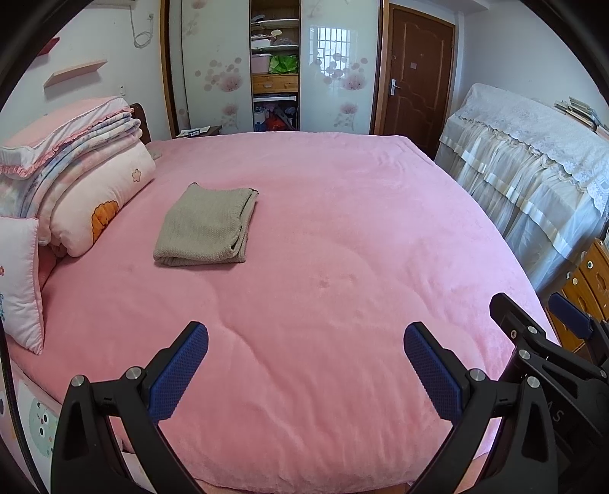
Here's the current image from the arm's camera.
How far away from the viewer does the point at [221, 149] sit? The depth is 127.5 cm.
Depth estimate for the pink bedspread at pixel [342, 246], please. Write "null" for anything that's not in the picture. 60.3 cm or so.
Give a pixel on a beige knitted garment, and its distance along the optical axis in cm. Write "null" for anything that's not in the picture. [207, 225], 58.1 cm
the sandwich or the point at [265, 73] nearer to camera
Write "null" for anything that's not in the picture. null
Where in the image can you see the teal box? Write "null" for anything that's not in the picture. null
